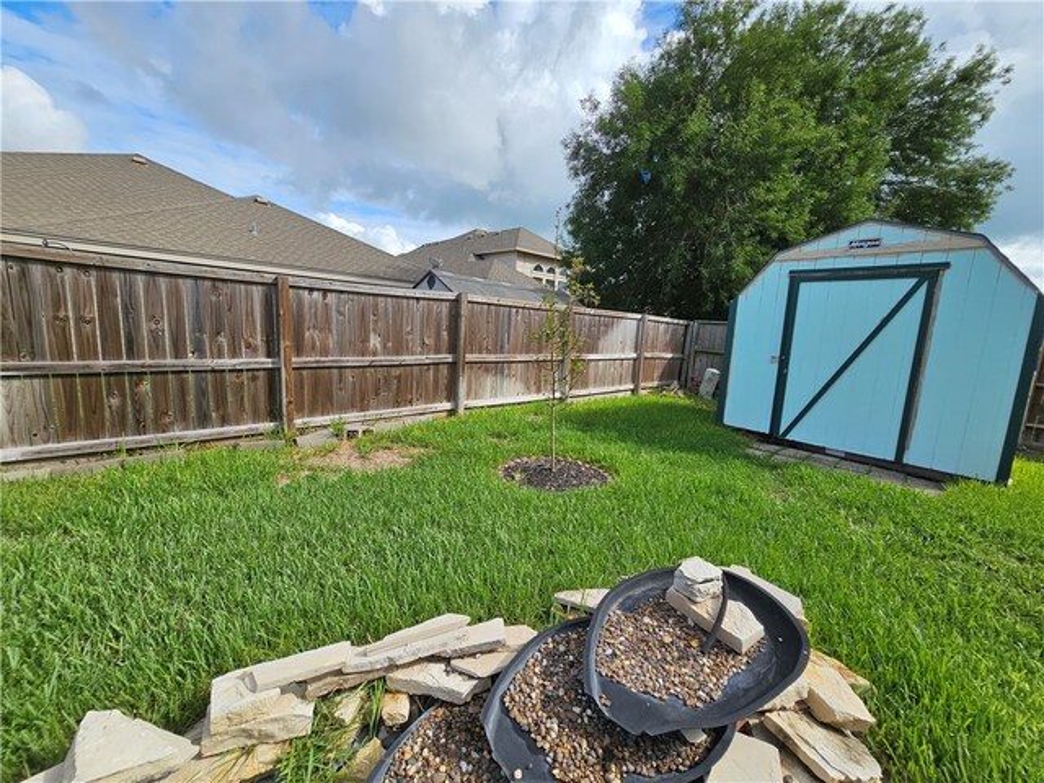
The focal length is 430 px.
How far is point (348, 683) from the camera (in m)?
1.553
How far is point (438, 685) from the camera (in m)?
1.554
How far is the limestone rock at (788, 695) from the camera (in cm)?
149.6
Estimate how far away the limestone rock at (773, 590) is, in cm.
195.3
